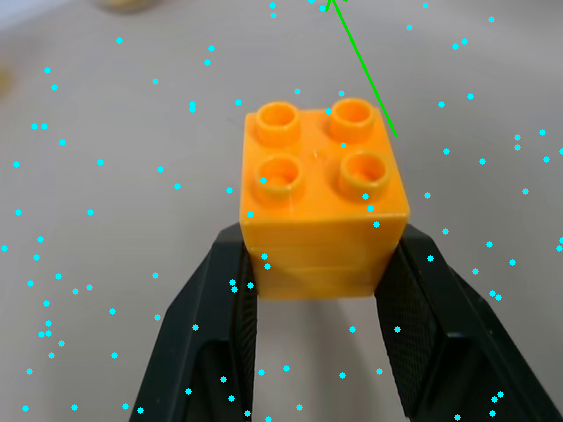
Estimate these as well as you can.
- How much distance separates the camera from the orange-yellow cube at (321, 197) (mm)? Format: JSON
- {"result_mm": 68}
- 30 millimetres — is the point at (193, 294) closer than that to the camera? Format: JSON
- {"result": false}
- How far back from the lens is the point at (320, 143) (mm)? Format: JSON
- {"result_mm": 76}
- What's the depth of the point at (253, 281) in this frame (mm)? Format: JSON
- {"result_mm": 79}
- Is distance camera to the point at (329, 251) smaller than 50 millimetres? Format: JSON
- {"result": false}
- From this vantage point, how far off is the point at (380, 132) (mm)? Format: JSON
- {"result_mm": 77}
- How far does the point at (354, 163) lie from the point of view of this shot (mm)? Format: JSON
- {"result_mm": 70}
